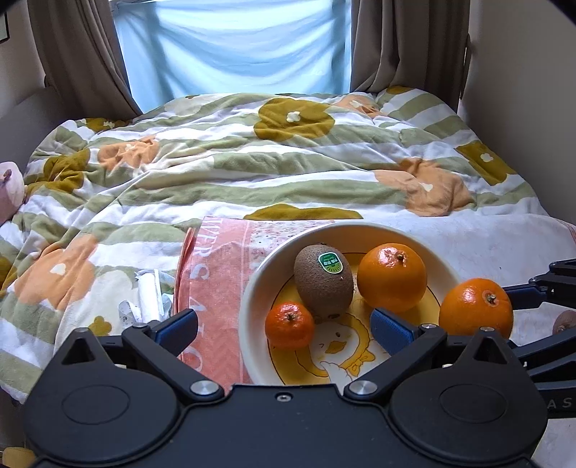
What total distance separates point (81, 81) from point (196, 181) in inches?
40.08

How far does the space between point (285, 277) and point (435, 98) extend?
111.2 cm

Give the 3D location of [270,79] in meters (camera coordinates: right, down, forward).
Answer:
(-0.068, -0.884, 1.186)

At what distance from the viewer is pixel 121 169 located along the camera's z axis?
71.8 centimetres

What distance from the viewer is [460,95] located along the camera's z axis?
3.352ft

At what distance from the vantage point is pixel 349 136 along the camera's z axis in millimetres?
725

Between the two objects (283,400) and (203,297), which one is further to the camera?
(203,297)

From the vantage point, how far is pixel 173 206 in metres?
0.645

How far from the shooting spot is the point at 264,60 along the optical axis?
1.111 meters

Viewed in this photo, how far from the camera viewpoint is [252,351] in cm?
18.4

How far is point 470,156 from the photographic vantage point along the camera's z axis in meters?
0.742

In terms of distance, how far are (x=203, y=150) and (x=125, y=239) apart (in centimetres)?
36.6

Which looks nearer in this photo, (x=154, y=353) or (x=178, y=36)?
(x=154, y=353)

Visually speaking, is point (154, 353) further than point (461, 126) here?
No

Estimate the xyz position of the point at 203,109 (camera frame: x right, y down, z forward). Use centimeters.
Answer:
(-31.8, -55.7, 93.0)

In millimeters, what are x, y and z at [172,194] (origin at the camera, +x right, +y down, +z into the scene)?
(-295, -150, 664)

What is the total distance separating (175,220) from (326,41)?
1.181 m

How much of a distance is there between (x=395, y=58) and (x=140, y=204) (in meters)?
1.144

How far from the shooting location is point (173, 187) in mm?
674

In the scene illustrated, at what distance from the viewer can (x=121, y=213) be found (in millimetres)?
643

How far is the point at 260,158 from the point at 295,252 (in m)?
0.526

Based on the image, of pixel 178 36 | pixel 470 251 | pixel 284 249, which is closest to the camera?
pixel 284 249

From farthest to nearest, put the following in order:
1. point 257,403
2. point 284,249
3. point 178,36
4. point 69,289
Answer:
point 178,36
point 69,289
point 284,249
point 257,403
